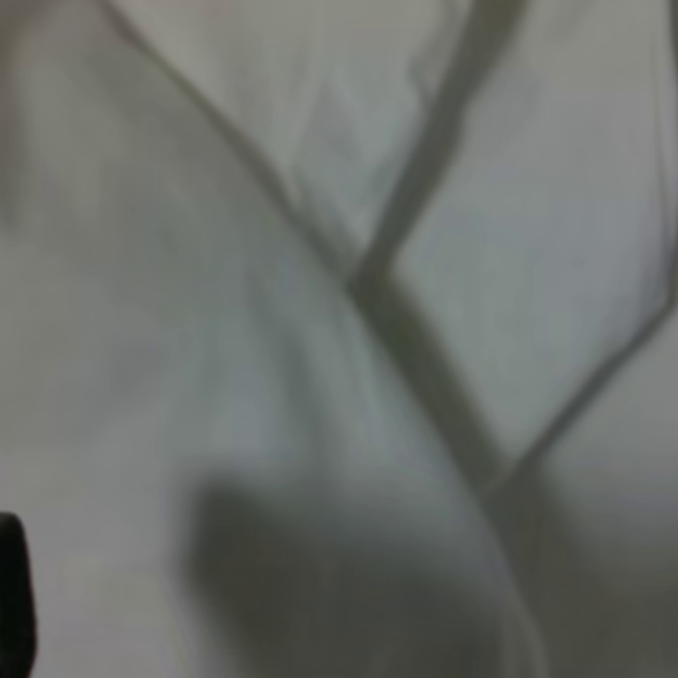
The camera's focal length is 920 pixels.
Up-down offset from the TCP line to the white cloth at <112, 356>, per the wrist camera? -> Relative to where the jaws point in the wrist view, the white cloth at <112, 356> is 5 mm up.
